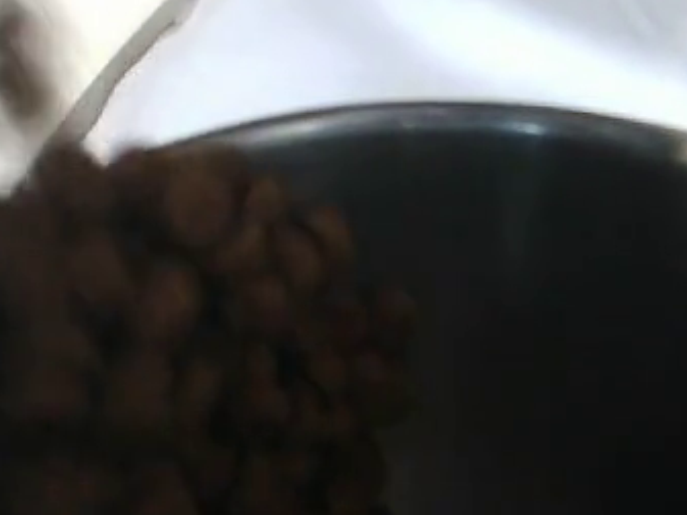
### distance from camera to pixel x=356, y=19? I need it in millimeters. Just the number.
513

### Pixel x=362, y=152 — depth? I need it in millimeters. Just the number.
114

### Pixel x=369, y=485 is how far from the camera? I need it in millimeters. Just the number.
109

